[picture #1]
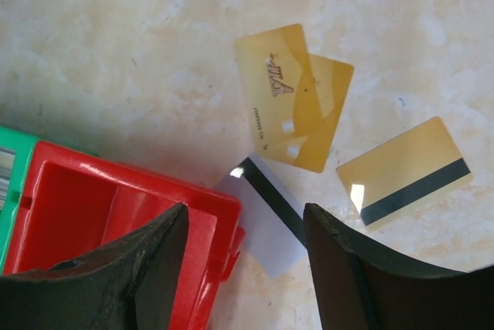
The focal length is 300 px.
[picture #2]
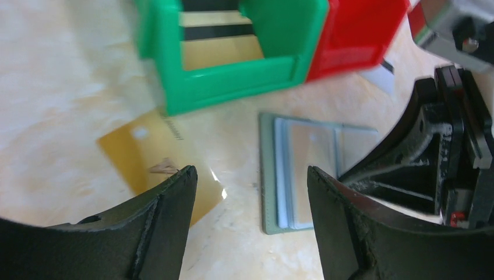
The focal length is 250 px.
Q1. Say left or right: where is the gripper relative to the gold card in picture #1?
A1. left

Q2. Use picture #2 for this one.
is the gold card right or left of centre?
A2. left

